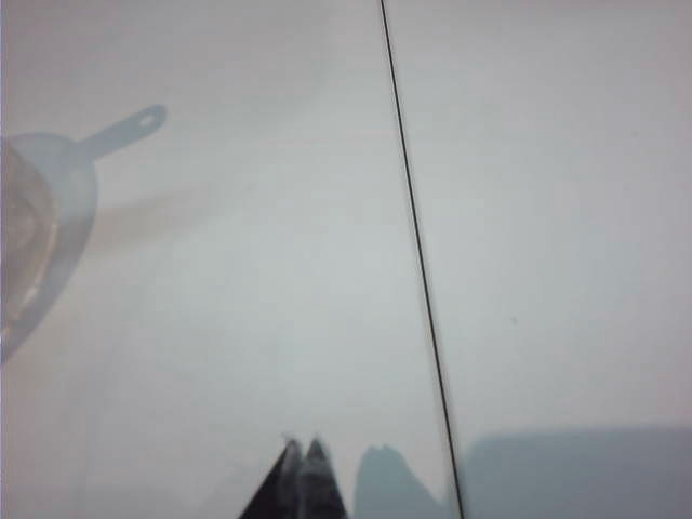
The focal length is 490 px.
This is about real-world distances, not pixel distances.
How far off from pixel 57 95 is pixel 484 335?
27.2 centimetres

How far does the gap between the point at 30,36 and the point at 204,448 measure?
0.331 metres

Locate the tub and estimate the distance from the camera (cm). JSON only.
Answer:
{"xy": [68, 178], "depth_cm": 23.3}

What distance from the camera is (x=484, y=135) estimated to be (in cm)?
17.5

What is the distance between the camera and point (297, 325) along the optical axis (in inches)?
6.16

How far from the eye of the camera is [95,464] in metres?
0.151

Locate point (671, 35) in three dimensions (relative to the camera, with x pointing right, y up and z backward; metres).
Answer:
(0.114, 0.080, -0.175)

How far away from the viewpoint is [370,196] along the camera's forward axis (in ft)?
0.576

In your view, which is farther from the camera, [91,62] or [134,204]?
[91,62]

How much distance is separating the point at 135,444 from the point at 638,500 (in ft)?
0.447

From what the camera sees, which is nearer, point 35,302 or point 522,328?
point 522,328

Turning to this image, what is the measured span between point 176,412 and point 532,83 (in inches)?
6.57

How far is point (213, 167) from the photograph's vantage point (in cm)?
20.8

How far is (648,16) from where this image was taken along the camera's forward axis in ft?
0.599

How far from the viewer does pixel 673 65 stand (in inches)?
6.60

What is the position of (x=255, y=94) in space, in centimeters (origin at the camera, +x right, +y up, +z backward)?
(-4.4, 7.5, -22.6)

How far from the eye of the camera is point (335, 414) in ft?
0.454

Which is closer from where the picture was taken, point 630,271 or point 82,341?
point 630,271
